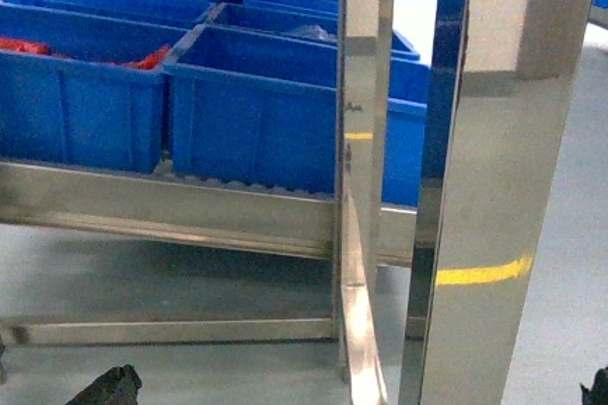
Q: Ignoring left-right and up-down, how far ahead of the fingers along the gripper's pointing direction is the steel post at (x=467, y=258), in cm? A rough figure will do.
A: 11 cm
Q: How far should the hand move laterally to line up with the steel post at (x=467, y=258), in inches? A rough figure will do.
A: right: 2 in
